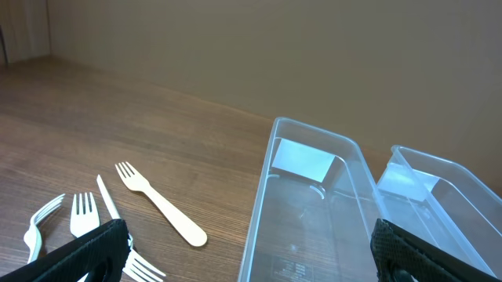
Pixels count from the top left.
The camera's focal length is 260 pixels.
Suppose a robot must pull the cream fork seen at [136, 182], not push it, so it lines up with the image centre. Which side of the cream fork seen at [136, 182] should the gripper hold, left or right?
right
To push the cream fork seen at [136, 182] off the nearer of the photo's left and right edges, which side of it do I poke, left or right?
right
